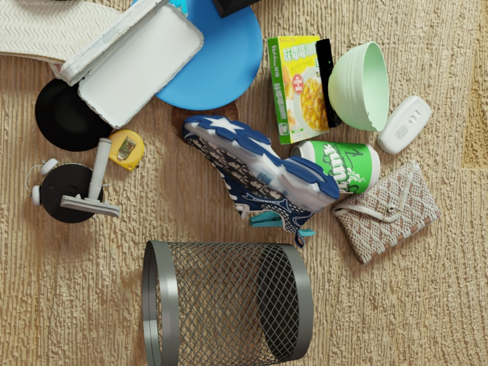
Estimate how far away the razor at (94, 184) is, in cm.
86.8
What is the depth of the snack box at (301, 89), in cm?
93.0
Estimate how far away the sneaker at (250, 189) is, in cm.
89.6
